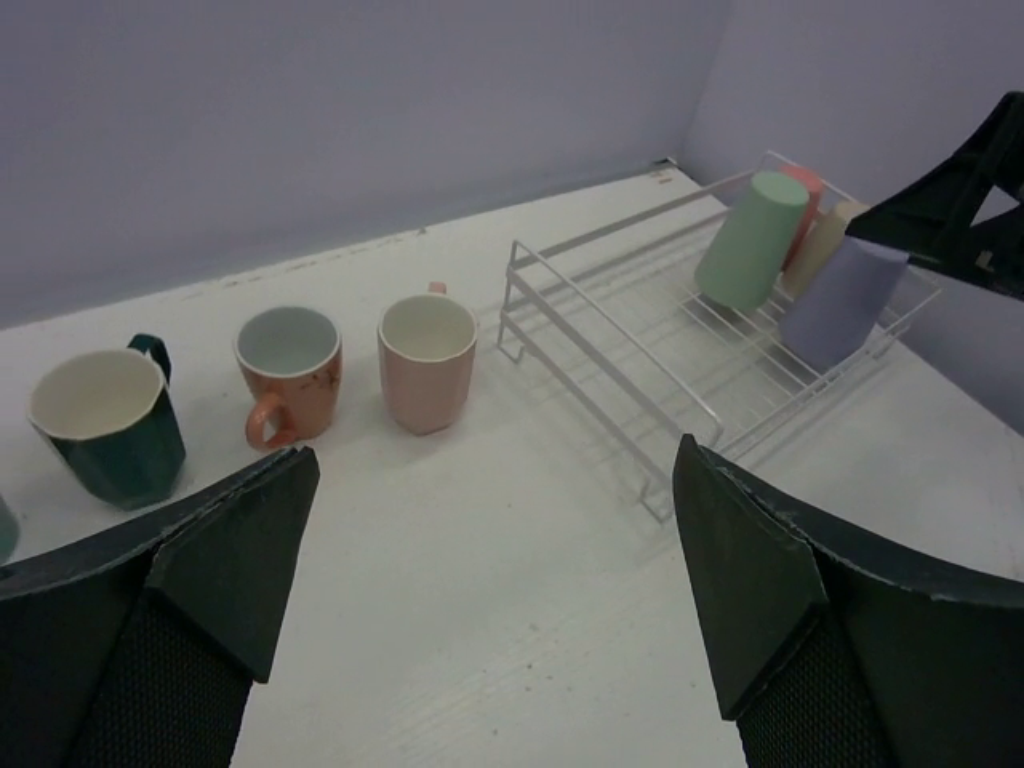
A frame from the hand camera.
Scanning this image right to left, as in Arabic, would you reach the mint green cup at <738, 271> before or after the centre? before
In the camera image, which one lacks the other on its right side: the beige cup at <424, 332> or the mint green cup at <738, 271>? the mint green cup
